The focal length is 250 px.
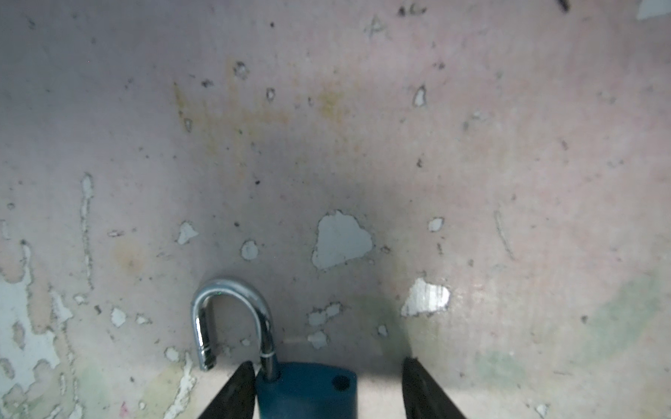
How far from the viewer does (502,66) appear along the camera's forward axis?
2.86 inches

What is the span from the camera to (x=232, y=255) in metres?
0.088

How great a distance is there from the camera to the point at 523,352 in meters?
0.090

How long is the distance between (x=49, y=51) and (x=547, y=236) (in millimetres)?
164

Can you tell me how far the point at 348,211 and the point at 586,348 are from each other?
0.311 ft

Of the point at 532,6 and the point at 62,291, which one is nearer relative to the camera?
the point at 532,6

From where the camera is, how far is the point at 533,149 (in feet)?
0.251

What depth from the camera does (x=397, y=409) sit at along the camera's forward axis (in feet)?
0.321

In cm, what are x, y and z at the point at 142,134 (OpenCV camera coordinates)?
(-6.3, -2.3, 8.1)

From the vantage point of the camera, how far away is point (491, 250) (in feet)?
0.272

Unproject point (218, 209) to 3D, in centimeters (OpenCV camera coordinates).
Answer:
(-4.1, 0.0, 8.5)

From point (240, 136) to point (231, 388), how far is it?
0.240 ft

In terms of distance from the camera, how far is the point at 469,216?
8.1 centimetres

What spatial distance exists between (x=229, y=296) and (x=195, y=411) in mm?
60

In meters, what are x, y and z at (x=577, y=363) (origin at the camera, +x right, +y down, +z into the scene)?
(0.086, 0.051, 0.089)

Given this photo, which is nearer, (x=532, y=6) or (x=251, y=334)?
(x=532, y=6)

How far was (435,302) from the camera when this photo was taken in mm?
88

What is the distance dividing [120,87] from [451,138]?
103mm

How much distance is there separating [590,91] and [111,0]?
0.446 ft

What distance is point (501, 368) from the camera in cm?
9.1
